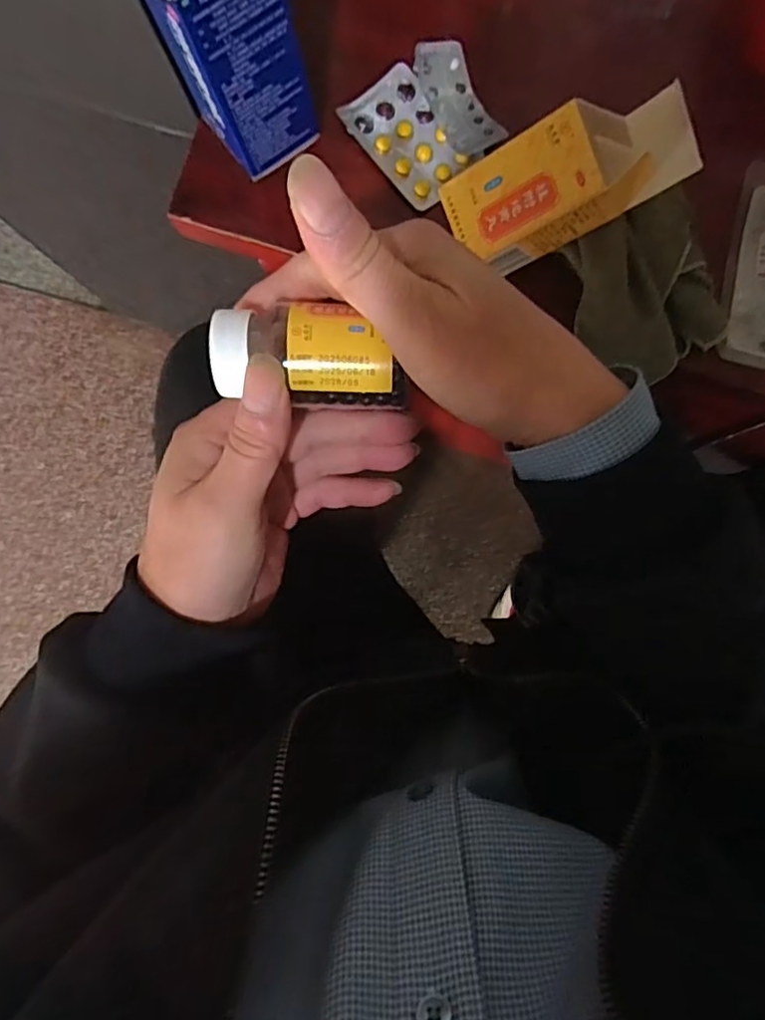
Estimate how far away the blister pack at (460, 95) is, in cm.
37.0
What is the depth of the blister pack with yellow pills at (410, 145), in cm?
36.2
